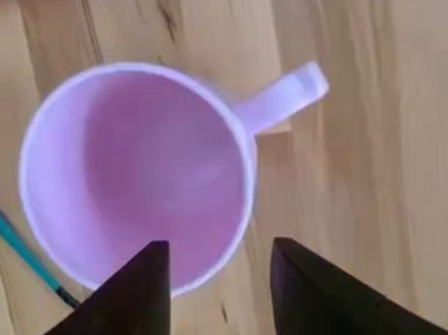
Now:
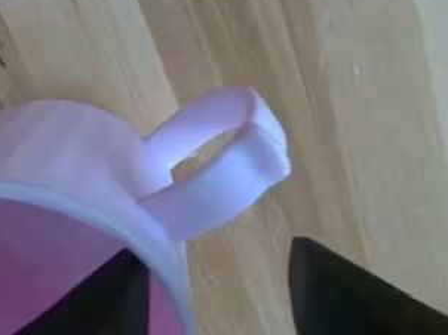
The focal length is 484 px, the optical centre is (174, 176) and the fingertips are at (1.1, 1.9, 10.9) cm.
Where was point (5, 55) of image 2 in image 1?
[176, 35]
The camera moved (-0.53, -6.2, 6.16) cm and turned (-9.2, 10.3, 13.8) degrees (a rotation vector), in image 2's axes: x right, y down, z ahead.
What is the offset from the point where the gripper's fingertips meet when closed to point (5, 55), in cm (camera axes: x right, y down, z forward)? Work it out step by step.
Match in image 1: (176, 35)
Lens distortion: small
Without the rotation = (176, 35) rotated by (9.2, -10.3, -13.8) degrees = (39, -43)
Shift in y = -43 - 55 = -98 px
Pixels from centre = -43 - 176 = -219 px
Depth = (focal length * move down - pixels from centre * move ahead) / shift = (484 * (-6.2) - (-219) * 6.16) / (-98) = (-3000.8 - (-1349.04)) / (-98) = -1651.76 / (-98) = 16.9 cm
Right of the camera = (x - centre x) * depth / focal length = (5 - 174) * 16.9 / 484 = -5.9 cm
Down from the camera = (y - centre y) * depth / focal length = (55 - 176) * 16.9 / 484 = -4.2 cm
From the fingertips = (right, down, depth) - fingertips = (-5.9, -4.2, 16.9) - (1.1, 1.9, 10.9) = (-7.0, -6.1, 6.0) cm
Between the fingers? no
